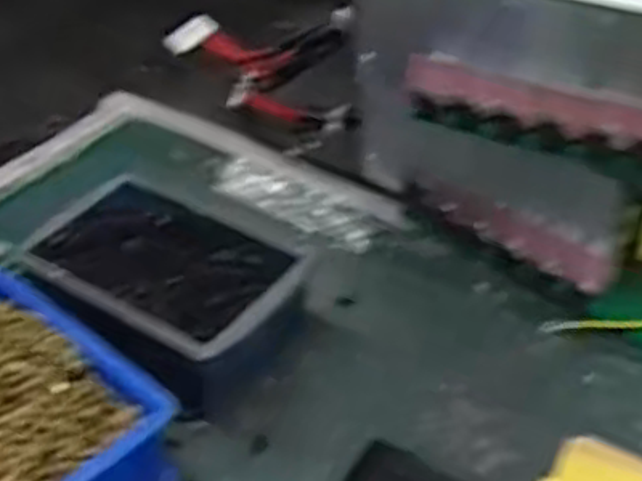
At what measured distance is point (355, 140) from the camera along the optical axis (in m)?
0.670

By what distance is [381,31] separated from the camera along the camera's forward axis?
0.558 meters

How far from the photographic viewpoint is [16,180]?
672 mm

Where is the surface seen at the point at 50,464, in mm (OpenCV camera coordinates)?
(-120, 99, 458)

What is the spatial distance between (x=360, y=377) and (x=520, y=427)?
8.4cm

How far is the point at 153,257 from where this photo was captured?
557 mm

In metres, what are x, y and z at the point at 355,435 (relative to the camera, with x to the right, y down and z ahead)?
(0.016, 0.096, 0.515)

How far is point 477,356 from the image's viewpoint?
563 millimetres

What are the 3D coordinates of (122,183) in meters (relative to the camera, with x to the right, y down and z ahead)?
(-0.116, -0.033, 0.599)

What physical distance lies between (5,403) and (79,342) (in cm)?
4.5

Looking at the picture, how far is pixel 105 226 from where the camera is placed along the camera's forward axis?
571 mm

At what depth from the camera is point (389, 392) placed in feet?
1.766

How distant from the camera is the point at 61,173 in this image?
0.692 m

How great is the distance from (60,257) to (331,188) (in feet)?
0.693

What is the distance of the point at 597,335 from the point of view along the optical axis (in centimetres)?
57.5

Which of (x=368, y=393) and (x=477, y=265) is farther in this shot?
(x=477, y=265)

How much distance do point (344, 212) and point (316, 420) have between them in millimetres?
183

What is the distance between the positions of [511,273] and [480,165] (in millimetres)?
65

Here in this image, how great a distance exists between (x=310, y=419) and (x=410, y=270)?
0.138 metres
